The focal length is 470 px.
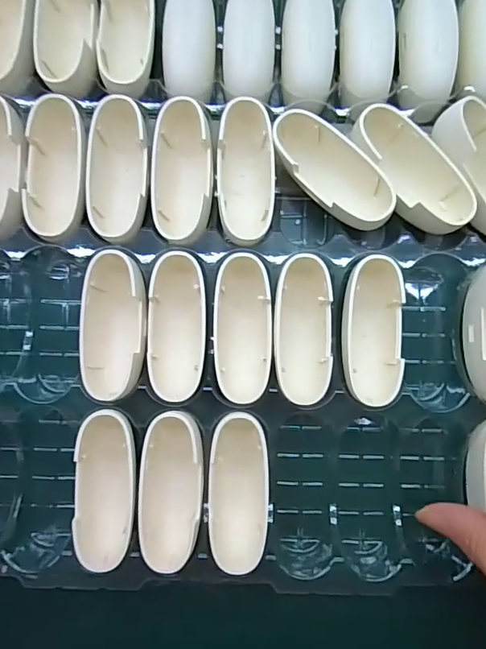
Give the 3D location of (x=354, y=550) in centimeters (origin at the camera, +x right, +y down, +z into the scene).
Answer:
(5.5, 11.2, 23.4)

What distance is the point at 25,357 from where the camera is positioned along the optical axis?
0.779 ft

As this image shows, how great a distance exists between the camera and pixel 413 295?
0.808ft

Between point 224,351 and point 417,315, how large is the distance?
10.3 centimetres

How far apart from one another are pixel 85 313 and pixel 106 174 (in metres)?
0.07

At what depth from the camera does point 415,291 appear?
247mm

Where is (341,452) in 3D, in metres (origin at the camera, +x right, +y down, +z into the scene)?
(0.050, 0.065, 0.240)

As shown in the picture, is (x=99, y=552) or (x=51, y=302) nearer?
(x=99, y=552)

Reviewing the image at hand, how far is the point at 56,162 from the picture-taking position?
24.7 centimetres

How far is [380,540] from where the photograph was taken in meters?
0.24

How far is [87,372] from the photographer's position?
220 millimetres

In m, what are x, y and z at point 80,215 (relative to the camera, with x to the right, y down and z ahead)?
(-0.078, -0.052, 0.226)

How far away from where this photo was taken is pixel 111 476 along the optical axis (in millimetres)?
233

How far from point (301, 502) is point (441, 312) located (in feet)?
0.40

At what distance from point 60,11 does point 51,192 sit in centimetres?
9.8

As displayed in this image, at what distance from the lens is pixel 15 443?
234 millimetres

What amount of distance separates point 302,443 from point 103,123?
0.19 metres

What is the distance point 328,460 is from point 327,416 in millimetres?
22

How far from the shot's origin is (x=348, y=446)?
0.24 metres

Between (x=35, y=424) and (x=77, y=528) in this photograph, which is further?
(x=35, y=424)
